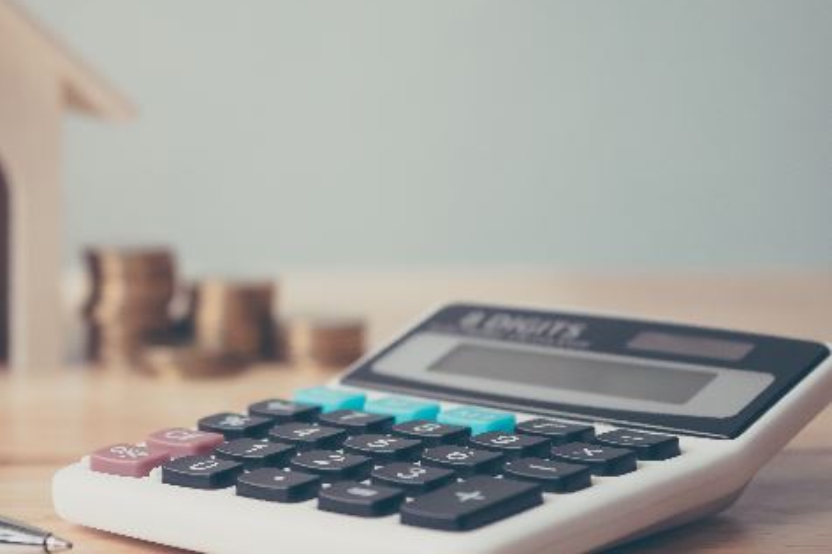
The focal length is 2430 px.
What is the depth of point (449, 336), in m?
0.467
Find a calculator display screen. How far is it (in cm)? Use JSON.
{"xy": [574, 373], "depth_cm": 44.1}
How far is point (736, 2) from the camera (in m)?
0.893
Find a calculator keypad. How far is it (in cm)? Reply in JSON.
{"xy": [386, 456], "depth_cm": 39.0}
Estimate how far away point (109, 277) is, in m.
0.595
